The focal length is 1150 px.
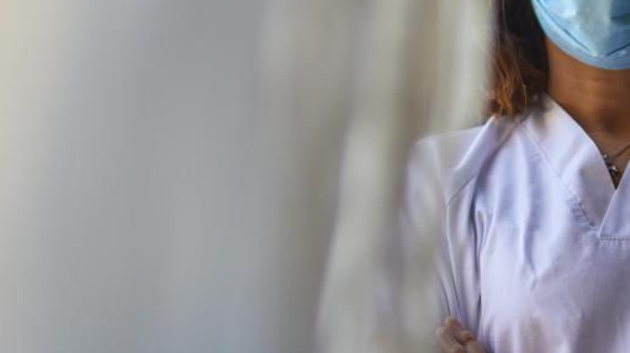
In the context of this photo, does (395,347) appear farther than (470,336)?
No

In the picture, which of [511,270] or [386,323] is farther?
[511,270]

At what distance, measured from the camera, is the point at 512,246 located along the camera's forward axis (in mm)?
961

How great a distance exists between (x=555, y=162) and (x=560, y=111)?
0.07 metres

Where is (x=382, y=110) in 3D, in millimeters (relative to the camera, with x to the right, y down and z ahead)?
(12, -12, 202)

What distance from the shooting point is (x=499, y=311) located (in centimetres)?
94

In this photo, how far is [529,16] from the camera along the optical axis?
1.14 m

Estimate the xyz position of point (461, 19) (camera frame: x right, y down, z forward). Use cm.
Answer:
(3, -3, 22)

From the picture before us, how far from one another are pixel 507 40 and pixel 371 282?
3.09 ft

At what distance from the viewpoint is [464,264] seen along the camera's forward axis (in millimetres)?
968

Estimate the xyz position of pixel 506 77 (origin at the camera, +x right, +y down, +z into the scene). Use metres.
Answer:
(0.18, -0.09, 1.09)

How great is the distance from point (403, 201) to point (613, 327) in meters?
0.76

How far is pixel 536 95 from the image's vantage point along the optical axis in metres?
1.10

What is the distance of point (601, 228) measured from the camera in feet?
3.18

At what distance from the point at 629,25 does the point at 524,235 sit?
23 centimetres

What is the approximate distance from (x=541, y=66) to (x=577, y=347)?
0.32 meters

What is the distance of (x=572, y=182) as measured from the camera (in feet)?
3.28

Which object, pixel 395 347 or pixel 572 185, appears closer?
pixel 395 347

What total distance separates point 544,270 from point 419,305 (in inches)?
29.3

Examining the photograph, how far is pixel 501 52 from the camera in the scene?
111 centimetres

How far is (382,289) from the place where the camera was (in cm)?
21
